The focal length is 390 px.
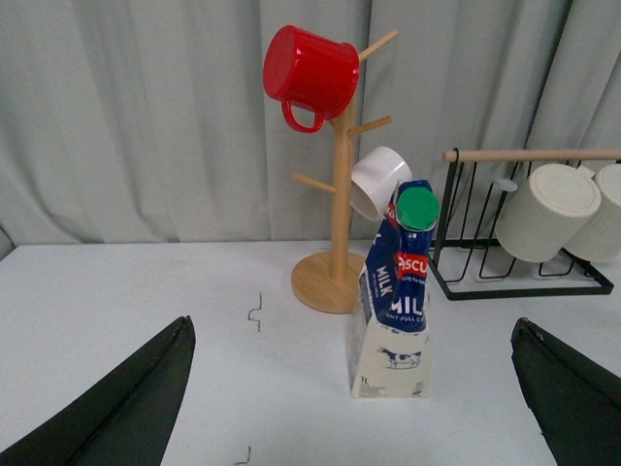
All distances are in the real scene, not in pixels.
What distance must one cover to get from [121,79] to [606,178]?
57.8 cm

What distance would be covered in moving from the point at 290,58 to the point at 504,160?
0.985 ft

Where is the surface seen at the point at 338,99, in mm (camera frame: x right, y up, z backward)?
(26, 131, -364)

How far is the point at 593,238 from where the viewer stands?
0.46 meters

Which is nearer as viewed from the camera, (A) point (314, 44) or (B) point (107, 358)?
(A) point (314, 44)

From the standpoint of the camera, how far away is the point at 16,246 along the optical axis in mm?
622

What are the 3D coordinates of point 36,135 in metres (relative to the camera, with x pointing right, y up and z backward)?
(-0.357, 0.135, -0.499)

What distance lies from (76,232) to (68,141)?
0.17 metres

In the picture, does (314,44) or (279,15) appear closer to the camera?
(314,44)

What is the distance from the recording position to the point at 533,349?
91mm

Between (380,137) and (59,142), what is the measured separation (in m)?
0.42

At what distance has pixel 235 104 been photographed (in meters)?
0.48

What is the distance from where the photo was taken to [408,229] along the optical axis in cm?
27.9

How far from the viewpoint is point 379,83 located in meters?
0.47

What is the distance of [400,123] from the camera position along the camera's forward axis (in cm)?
49.8

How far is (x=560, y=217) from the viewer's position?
405 millimetres

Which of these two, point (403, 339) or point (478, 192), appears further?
point (478, 192)

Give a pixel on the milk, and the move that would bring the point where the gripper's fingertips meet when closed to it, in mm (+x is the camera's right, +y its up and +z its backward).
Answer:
(397, 302), offset (57, -27, -193)
